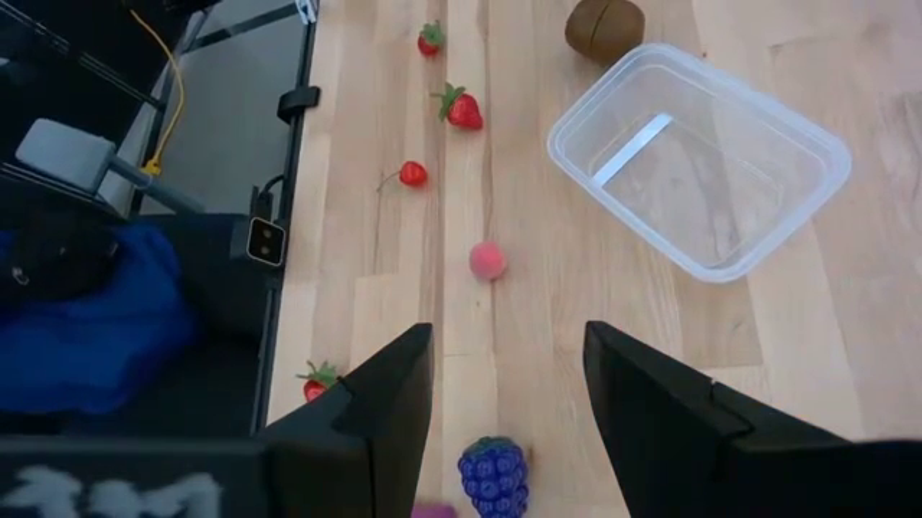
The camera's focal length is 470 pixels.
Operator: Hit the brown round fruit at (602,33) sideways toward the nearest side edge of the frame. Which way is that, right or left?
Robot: Right.
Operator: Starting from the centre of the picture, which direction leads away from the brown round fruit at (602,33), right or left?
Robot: Left.
